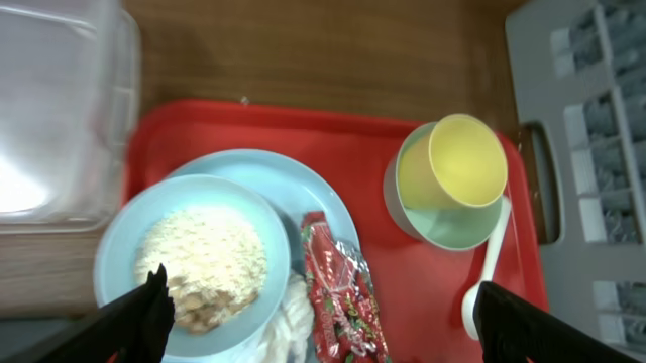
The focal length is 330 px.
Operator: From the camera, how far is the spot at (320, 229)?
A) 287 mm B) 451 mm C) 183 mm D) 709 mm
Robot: A
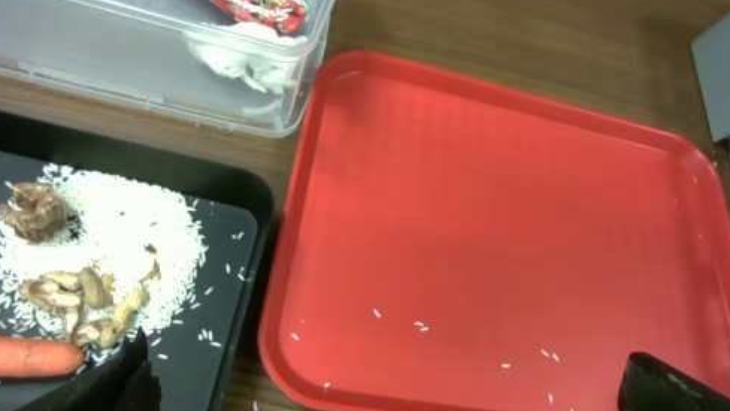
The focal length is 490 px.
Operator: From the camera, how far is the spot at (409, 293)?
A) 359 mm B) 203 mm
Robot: A
